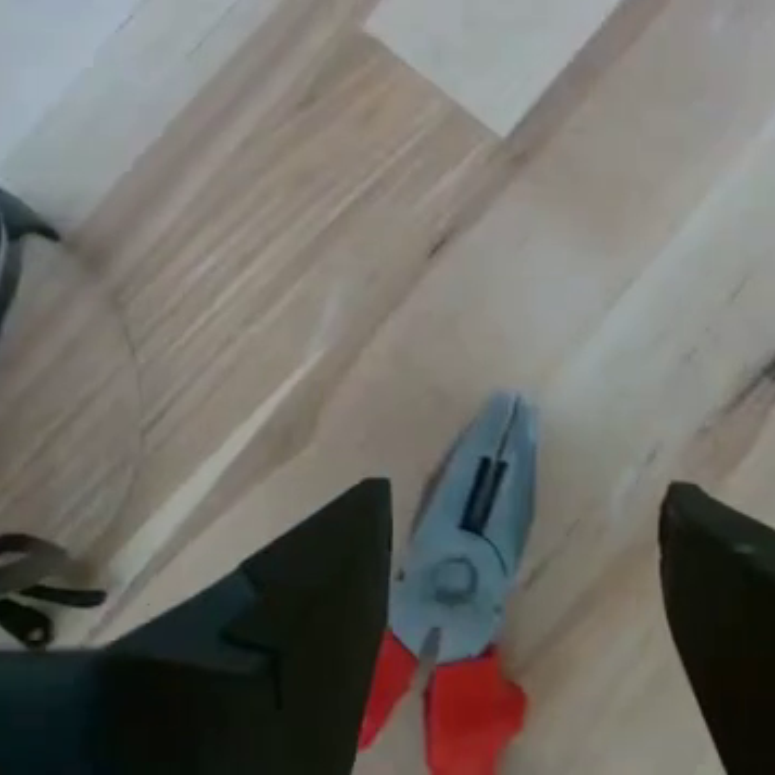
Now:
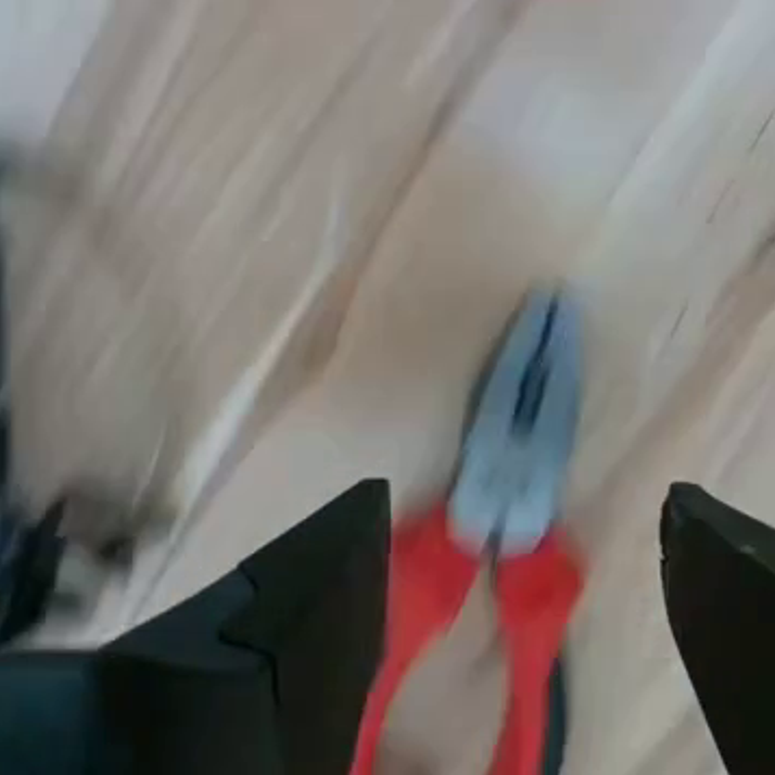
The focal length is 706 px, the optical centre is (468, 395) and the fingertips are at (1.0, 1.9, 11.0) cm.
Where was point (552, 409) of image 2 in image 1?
[505, 510]
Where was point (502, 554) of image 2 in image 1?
[437, 664]
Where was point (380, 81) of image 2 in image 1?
[395, 204]
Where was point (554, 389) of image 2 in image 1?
[509, 488]
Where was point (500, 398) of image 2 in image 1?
[454, 486]
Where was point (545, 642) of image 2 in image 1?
[477, 766]
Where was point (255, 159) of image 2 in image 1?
[270, 254]
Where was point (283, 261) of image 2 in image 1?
[281, 343]
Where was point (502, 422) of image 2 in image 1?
[454, 511]
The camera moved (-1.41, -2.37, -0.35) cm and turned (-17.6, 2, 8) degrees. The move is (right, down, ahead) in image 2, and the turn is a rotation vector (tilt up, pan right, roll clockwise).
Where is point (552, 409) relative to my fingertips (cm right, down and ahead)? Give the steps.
Match in image 1: (505, 510)
Lens distortion: small
Corrected for the turn = (505, 510) rotated by (17.6, -2, -8) degrees = (481, 288)
Disparity in y = 288 - 409 = -121 px
Pixels from centre = 288 - 395 = -107 px
Depth = (focal length × move down - pixels from centre × move ahead) / disparity = (706 × (-2.37) - (-107) × (-0.35)) / (-121) = (-1673.22 - 37.45) / (-121) = -1710.67 / (-121) = 14.1 cm
Right of the camera = (x - centre x) × depth / focal length = (552 - 468) × 14.1 / 706 = 1.7 cm
Down from the camera = (y - centre y) × depth / focal length = (409 - 395) × 14.1 / 706 = 0.3 cm
Offset = (right, down, depth) - fingertips = (1.7, 0.3, 14.1) - (1.0, 1.9, 11.0) = (0.7, -1.6, 3.1) cm
Would the fingertips close on that exact spot? no
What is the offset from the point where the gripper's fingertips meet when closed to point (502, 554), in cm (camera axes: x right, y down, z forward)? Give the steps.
Match in image 1: (437, 664)
Lens distortion: small
Corrected for the turn = (437, 664) rotated by (17.6, -2, -8) degrees = (436, 439)
Disparity in y = 439 - 554 = -115 px
Pixels from centre = 439 - 395 = 44 px
Depth = (focal length × move down - pixels from centre × move ahead) / disparity = (706 × (-2.37) - 44 × (-0.35)) / (-115) = (-1673.22 - (-15.4)) / (-115) = -1657.82 / (-115) = 14.4 cm
Right of the camera = (x - centre x) × depth / focal length = (502 - 468) × 14.4 / 706 = 0.7 cm
Down from the camera = (y - centre y) × depth / focal length = (554 - 395) × 14.4 / 706 = 3.2 cm
Offset = (right, down, depth) - fingertips = (0.7, 3.2, 14.4) - (1.0, 1.9, 11.0) = (-0.3, 1.3, 3.4) cm
Would the fingertips close on that exact spot? no
